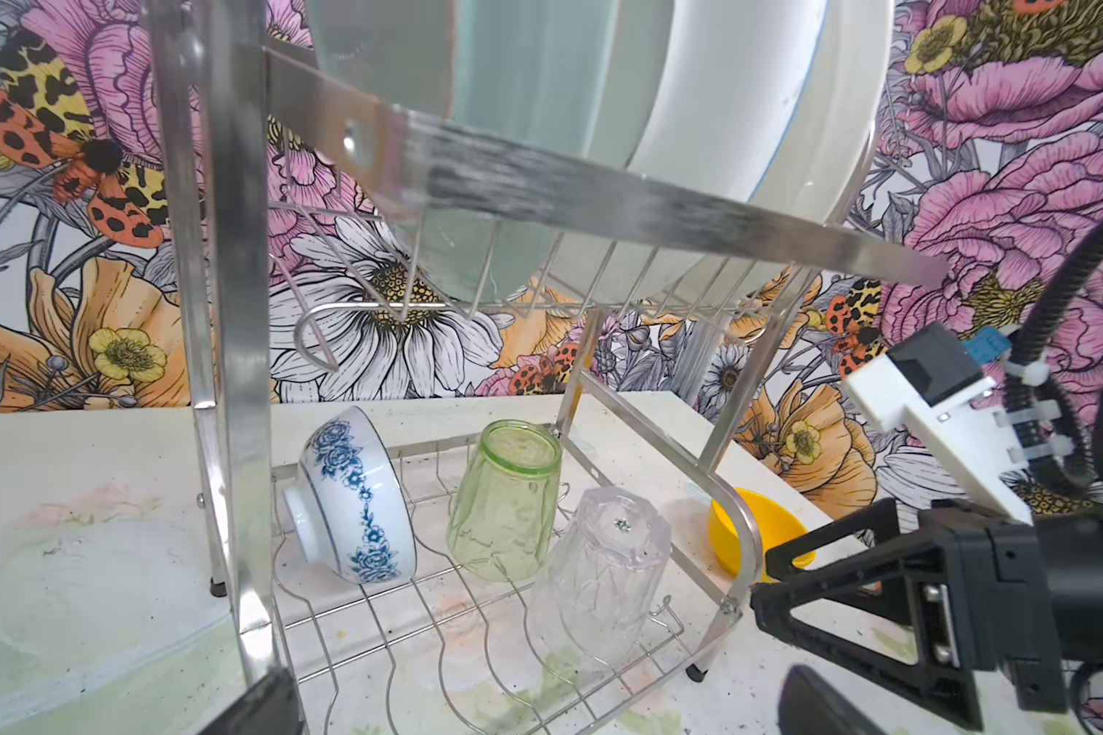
how wide would u say the blue-and-white bowl at [343, 497] is
Options: 68 millimetres | 107 millimetres

68 millimetres

Distance, the blue-and-white bowl at [343, 497] to the dish rack at [425, 165]?
Options: 247 millimetres | 114 millimetres

247 millimetres

Which of these two is further from the camera: the dish rack at [425, 165], the blue-and-white bowl at [343, 497]?
Options: the blue-and-white bowl | the dish rack

the blue-and-white bowl

What size is the blue-and-white bowl at [343, 497] along its longest edge?
Options: 96 millimetres | 53 millimetres

96 millimetres

